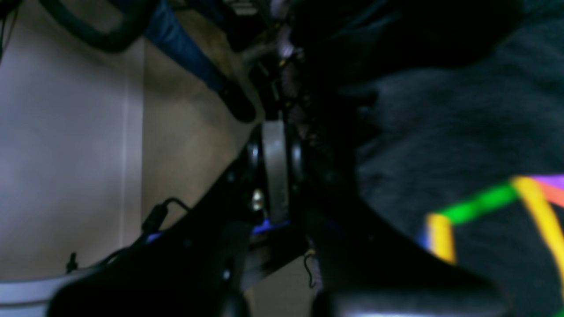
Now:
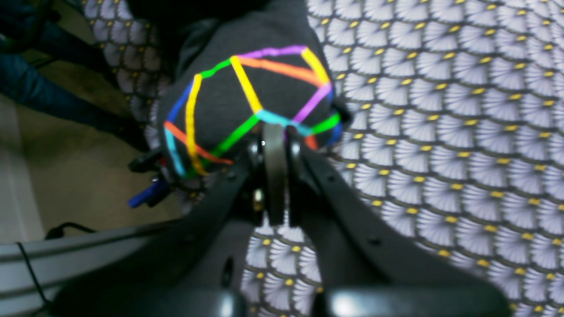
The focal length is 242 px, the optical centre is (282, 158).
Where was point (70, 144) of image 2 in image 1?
[181, 90]
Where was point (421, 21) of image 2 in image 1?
out of view
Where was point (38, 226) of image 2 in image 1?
[138, 151]
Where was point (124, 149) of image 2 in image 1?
[223, 110]
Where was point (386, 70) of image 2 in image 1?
out of view
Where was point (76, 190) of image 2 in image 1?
[173, 133]
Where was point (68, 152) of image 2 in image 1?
[177, 97]
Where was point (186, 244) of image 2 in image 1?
on the gripper
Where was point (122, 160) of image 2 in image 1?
[217, 120]
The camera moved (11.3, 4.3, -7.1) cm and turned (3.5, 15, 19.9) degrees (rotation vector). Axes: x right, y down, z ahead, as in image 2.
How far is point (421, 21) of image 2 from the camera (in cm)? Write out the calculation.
Match in image 1: out of view, so can't triangulate
Depth ≈ 22.0 cm
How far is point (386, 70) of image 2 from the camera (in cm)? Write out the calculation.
Match in image 1: out of view, so can't triangulate
Depth ≈ 22.0 cm
